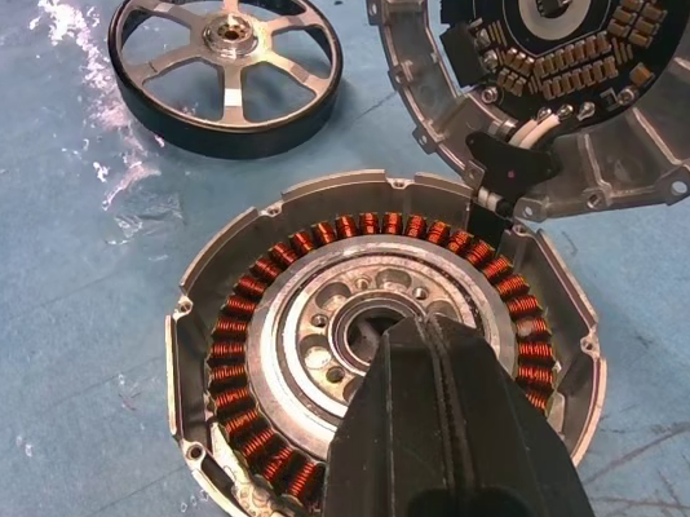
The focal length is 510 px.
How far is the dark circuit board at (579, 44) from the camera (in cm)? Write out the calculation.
Real size ≈ 5.1 cm
Opposite edges: (443, 44), (677, 44)
Apparent size = 677 - 443 = 234 px
Depth = focal length · real size / apparent size = 510 · 5.1 / 234 = 11.1 cm
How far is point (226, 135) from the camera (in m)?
0.178
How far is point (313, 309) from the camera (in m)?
0.122
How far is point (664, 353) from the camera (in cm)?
14.4
